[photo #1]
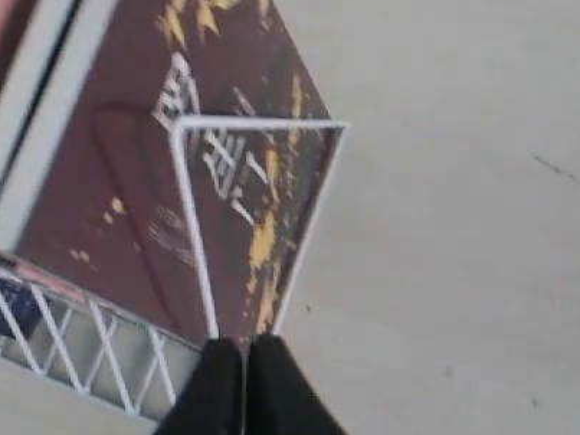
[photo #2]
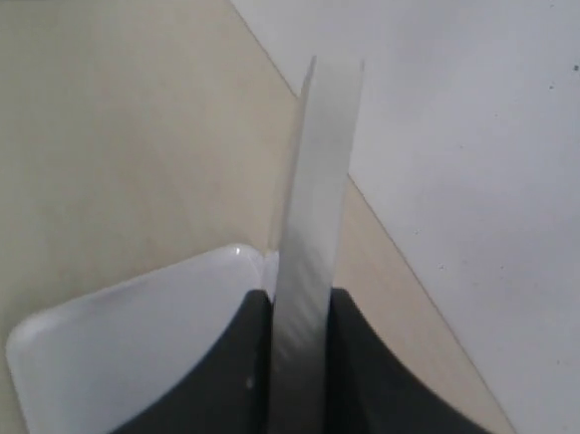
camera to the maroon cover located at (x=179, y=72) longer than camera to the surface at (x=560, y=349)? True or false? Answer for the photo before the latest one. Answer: false
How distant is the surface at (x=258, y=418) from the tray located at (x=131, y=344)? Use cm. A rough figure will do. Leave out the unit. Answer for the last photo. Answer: 42
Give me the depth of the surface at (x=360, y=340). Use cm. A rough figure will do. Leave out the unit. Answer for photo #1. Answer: 37
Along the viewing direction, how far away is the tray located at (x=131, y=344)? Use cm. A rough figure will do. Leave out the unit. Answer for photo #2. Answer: 48
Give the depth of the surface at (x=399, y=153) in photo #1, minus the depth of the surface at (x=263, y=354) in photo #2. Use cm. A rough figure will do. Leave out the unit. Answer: 31
